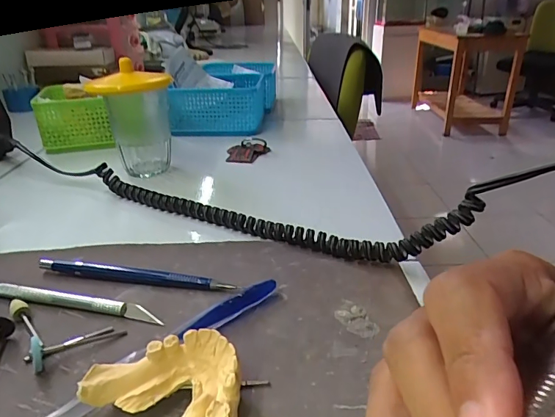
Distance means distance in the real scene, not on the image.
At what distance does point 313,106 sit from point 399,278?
558mm

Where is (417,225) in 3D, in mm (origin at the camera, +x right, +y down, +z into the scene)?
(670, 79, 2082)

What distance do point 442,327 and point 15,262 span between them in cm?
30.7

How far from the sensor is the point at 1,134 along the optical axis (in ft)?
1.651

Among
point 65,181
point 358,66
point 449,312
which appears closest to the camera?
point 449,312

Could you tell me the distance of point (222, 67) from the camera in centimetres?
78.9

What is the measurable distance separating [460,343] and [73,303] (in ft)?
0.747

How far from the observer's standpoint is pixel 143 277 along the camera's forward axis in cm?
28.5

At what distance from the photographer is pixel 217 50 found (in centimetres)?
193.2

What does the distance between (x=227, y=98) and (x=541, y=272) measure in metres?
0.486

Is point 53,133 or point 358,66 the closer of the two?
point 53,133

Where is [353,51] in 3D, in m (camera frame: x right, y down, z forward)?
(0.170, -0.351, 0.974)

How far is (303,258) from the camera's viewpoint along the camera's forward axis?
310 millimetres

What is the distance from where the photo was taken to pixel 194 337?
0.203 metres

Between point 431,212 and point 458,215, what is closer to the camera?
point 458,215

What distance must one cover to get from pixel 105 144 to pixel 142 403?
423mm

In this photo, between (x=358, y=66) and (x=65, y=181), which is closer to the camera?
(x=65, y=181)

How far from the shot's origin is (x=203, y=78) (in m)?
0.670

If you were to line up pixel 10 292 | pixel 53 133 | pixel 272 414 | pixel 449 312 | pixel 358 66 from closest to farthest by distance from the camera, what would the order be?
pixel 449 312 < pixel 272 414 < pixel 10 292 < pixel 53 133 < pixel 358 66

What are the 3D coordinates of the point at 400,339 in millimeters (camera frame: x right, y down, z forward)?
(36, 38, 127)

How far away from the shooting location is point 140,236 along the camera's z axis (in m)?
0.413

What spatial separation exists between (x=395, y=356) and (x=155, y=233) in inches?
12.29

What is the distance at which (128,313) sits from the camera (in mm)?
254
